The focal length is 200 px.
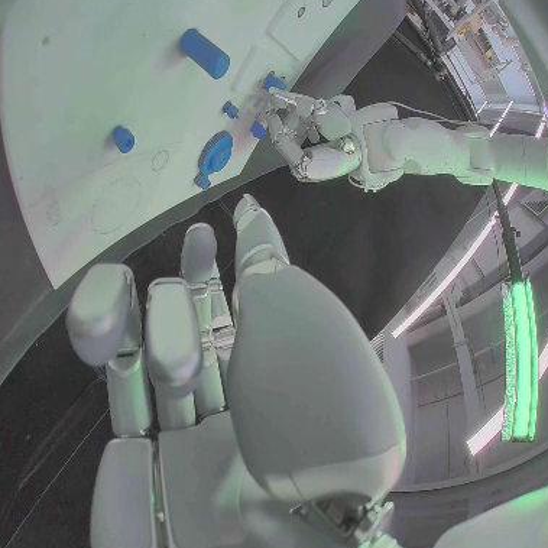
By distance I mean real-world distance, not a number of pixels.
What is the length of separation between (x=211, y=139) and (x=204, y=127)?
0.028 m

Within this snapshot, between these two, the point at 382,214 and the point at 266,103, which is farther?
the point at 382,214

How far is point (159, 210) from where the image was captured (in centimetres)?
24.7

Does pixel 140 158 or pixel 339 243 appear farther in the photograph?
pixel 339 243

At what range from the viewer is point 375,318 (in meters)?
1.227

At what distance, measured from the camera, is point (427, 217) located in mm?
987

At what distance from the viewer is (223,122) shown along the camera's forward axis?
0.233 meters

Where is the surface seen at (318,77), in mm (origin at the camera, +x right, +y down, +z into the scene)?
(103, -346, 346)

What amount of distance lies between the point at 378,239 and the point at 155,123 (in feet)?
3.927

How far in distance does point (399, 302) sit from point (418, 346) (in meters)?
1.705

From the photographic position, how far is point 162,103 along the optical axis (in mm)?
122

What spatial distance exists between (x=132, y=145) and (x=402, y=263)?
1350mm

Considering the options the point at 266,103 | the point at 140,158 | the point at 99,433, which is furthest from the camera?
the point at 99,433

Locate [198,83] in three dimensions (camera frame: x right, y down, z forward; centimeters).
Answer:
(-6.8, -14.8, 14.6)

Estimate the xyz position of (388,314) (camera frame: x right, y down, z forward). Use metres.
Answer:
(0.788, 0.210, 1.205)

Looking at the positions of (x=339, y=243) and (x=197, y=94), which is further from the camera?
(x=339, y=243)

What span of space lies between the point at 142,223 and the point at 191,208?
12.7 cm

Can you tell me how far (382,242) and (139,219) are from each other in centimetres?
120.4

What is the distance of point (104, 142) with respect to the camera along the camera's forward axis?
0.094 metres

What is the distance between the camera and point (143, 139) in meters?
0.132

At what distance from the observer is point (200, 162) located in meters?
0.250

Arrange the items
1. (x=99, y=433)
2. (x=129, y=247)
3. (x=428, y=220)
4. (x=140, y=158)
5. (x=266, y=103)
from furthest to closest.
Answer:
(x=428, y=220) → (x=99, y=433) → (x=266, y=103) → (x=129, y=247) → (x=140, y=158)

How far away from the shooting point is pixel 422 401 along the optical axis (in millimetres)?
2018
